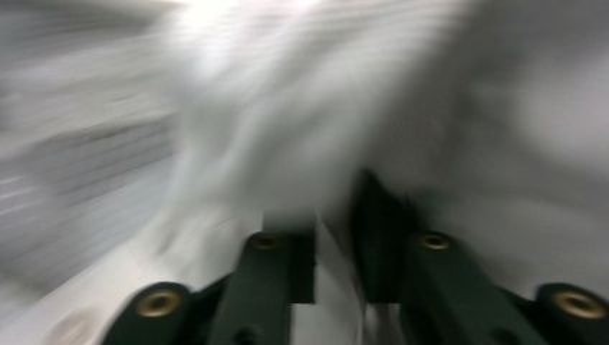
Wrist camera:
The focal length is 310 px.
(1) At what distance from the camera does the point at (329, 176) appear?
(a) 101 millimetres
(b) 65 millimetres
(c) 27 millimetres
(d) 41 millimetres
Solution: a
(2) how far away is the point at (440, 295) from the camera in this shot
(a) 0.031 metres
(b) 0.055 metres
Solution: b
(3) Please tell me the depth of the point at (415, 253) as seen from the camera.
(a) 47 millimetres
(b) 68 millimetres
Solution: b
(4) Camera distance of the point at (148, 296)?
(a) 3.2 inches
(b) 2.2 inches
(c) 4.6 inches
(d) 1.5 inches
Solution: b
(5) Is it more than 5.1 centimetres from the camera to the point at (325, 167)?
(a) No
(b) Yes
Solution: b
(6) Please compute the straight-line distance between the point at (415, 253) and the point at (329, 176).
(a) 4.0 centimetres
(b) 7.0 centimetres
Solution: a
